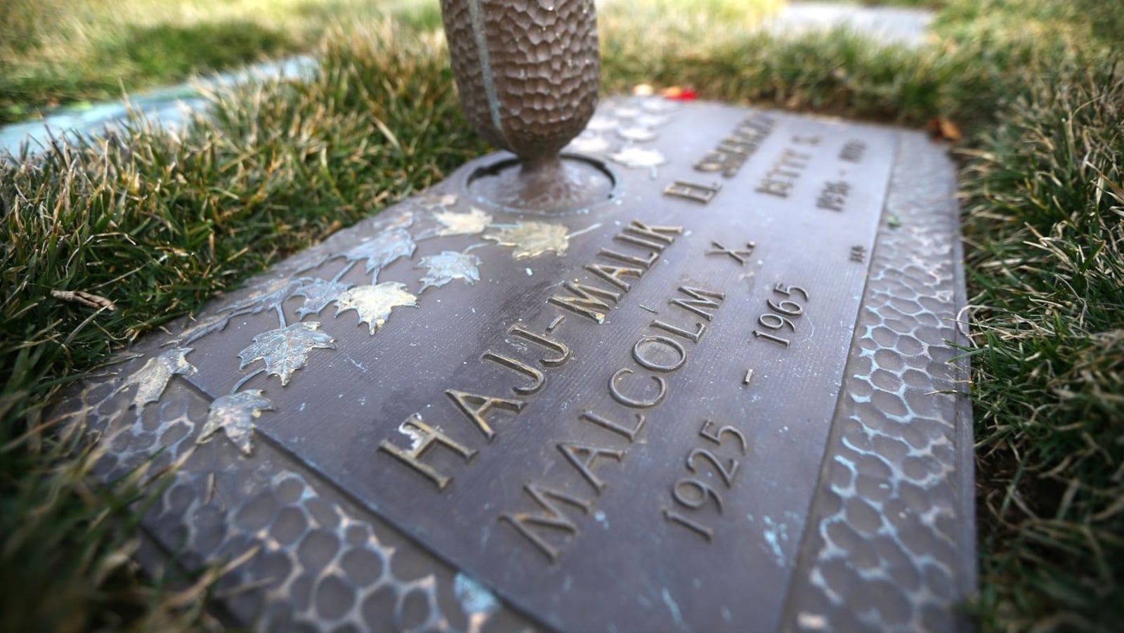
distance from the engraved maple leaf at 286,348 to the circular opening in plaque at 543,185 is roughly 20.3 cm
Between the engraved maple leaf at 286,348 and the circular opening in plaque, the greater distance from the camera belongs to the circular opening in plaque.
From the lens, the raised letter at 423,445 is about 27.0 cm away.
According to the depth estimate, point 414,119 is 52.7 cm from the camera.
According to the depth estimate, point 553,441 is 27.4 cm from the camera.
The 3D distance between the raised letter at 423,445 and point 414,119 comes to 34.0 cm.
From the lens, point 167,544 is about 24.2 cm away.
